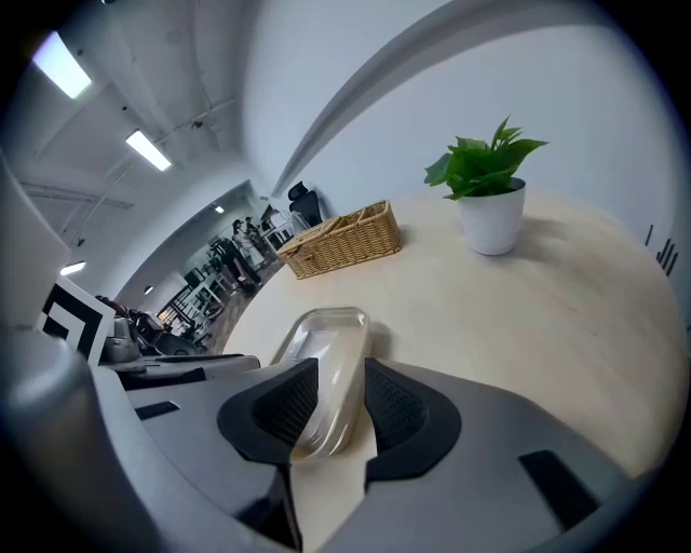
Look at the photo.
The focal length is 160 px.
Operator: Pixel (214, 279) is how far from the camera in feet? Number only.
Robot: 12.7
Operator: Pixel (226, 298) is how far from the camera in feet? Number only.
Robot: 12.6
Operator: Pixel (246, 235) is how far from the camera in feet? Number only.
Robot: 12.7
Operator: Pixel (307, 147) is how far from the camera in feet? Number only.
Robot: 4.8
